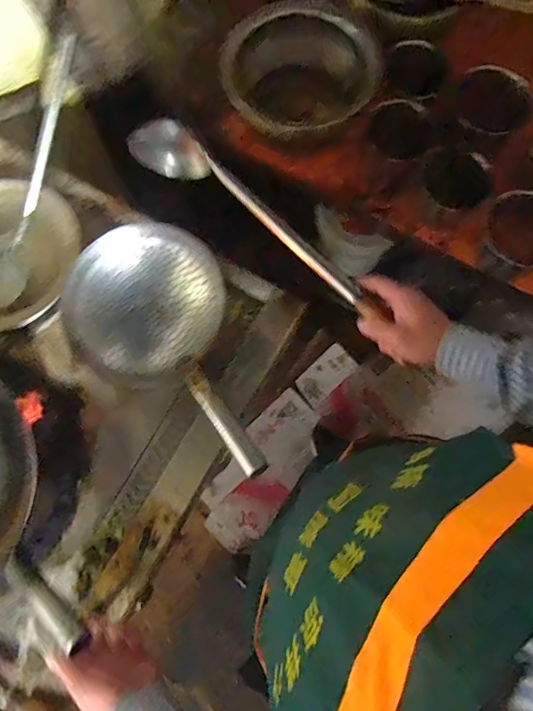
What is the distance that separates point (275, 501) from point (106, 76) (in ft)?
4.401

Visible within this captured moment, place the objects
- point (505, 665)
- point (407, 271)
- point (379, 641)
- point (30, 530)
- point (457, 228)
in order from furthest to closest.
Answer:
point (407, 271), point (457, 228), point (30, 530), point (379, 641), point (505, 665)

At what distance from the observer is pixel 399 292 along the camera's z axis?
0.573m

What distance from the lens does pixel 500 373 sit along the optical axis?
506 mm

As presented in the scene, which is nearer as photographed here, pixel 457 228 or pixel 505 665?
pixel 505 665

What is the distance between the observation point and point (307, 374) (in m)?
1.596

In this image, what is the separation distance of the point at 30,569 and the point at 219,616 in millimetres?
976

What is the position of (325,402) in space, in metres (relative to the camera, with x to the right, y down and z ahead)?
(0.202, 0.163, 1.589)

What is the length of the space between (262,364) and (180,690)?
0.987 meters

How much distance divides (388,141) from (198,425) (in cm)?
65.0

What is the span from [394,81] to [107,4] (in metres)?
0.728

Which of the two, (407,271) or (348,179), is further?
(407,271)

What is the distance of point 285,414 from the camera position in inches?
62.07

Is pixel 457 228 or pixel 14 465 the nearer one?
pixel 14 465

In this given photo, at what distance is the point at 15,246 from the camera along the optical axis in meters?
0.911

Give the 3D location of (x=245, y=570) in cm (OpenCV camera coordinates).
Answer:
(-6.8, 68.8, 147.8)

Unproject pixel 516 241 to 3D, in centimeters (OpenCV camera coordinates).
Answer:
(47.1, -21.5, 86.9)

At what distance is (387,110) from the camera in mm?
855

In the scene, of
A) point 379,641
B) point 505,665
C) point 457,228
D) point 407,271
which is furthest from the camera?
point 407,271

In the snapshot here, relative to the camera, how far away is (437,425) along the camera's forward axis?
1546 mm

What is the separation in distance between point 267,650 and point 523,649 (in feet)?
1.092

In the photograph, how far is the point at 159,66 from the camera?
3.880ft

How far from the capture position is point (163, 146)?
0.669 meters
